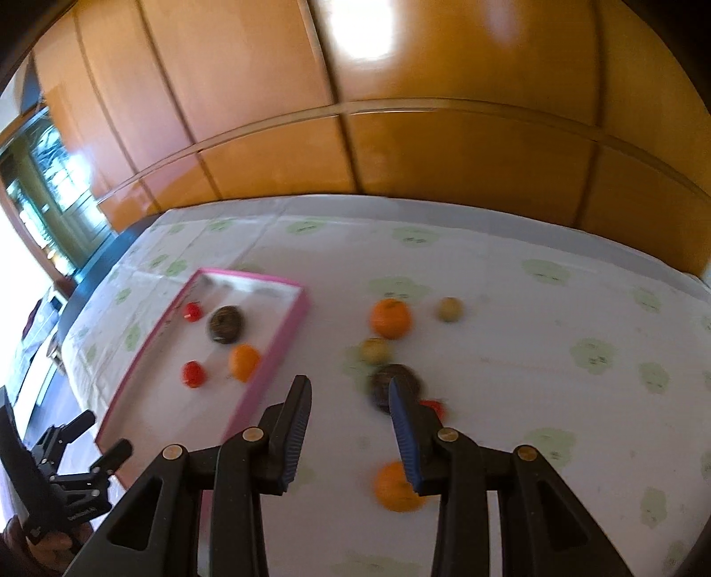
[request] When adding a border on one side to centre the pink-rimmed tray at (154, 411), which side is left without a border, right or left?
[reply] Right.
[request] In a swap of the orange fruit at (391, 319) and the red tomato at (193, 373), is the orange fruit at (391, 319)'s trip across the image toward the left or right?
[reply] Left.
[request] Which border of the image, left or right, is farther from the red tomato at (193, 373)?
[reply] Right.
